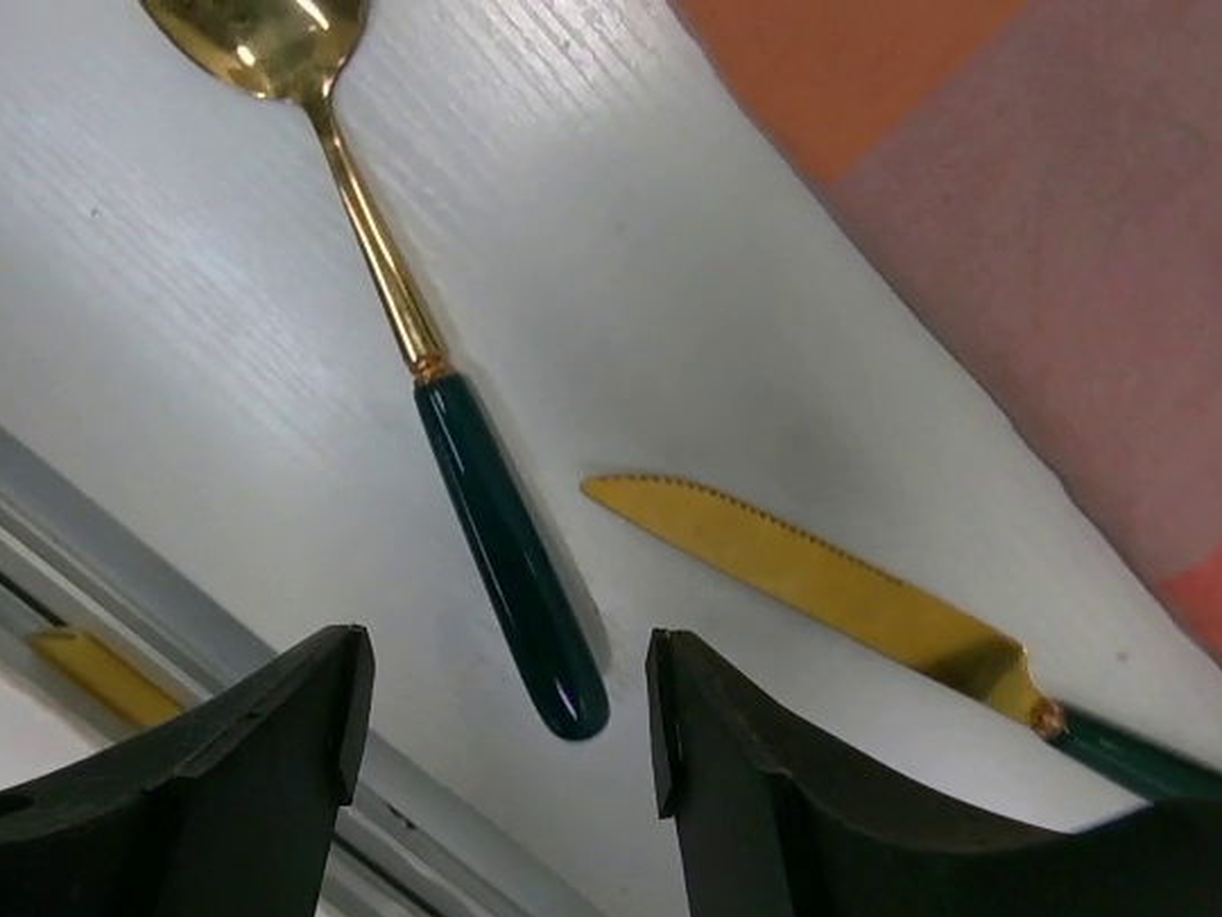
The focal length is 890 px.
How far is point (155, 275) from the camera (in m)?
0.17
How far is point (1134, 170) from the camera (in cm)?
15.2
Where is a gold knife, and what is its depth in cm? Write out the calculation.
Pixel: (870, 605)
Edge pixels: (901, 662), (935, 599)
Span in the image = √((935 − 901)² + (662 − 599)²) = 72 px
Physical span ≈ 1.6 cm
Distance = focal length × physical span ÷ span in the image = 890 × 1.6 ÷ 72 = 19.8 cm
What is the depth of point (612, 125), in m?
0.16
